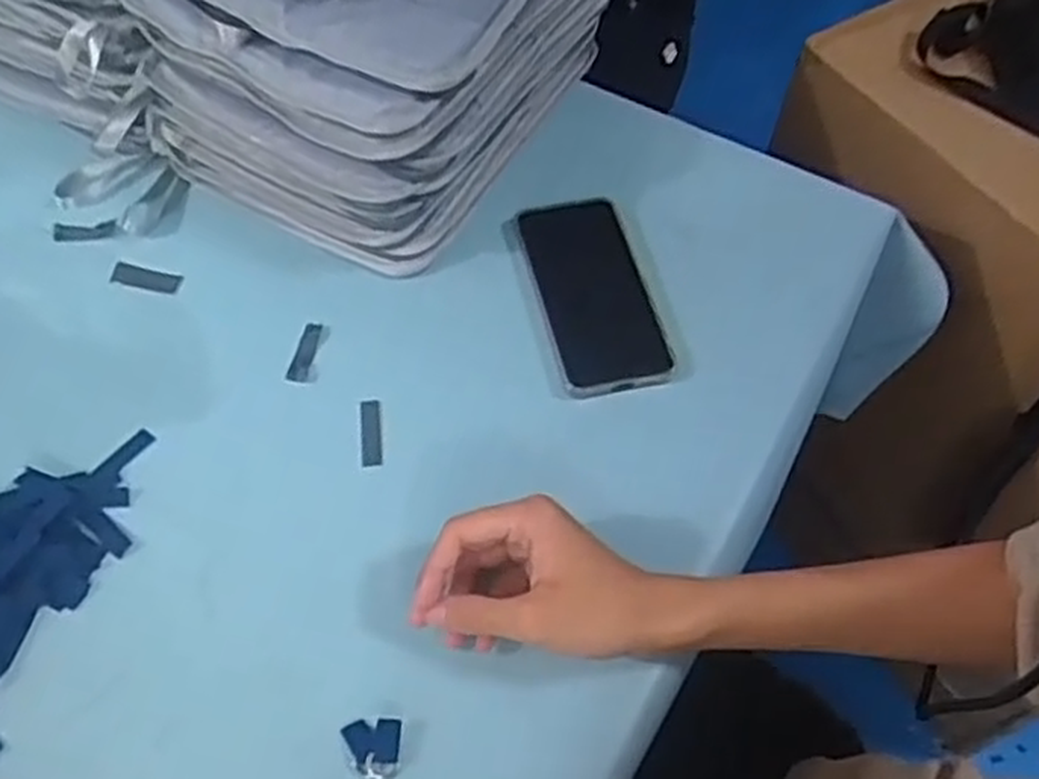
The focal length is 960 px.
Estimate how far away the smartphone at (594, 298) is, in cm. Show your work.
Opposite edges: (563, 204), (623, 390)
Physical size parallel to the image plane ≈ 13.9 cm
Size in the image = √((623 − 563)² + (390 − 204)²) = 195 px
Depth = focal length × physical size / size in the image = 960 × 13.9 / 195 = 68.4 cm
